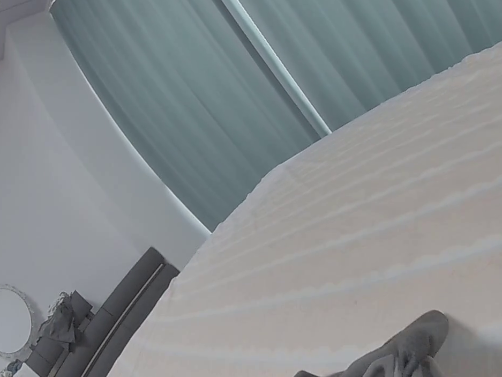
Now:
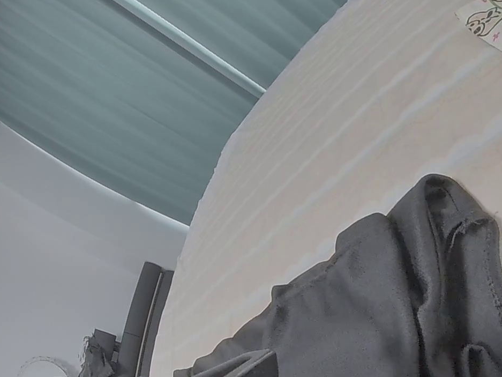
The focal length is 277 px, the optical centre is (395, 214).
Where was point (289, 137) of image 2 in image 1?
[338, 251]
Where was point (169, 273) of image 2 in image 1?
[171, 269]
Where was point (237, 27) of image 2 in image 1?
[322, 55]
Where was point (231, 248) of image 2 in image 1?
[213, 371]
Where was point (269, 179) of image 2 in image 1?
[290, 310]
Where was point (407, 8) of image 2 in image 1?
out of view
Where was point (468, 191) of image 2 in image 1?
out of view
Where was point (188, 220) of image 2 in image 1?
[212, 226]
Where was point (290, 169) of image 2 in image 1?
[325, 331]
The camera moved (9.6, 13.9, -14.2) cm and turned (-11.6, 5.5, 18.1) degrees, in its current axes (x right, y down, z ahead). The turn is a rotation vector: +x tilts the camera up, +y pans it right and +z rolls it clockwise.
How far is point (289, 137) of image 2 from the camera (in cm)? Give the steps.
Same point in image 1: (338, 251)
Lens distortion: too large to triangulate
Estimated depth ≈ 46.5 cm
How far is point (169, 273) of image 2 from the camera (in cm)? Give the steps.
Same point in image 1: (171, 269)
Lens distortion: too large to triangulate
Estimated depth ≈ 182.5 cm
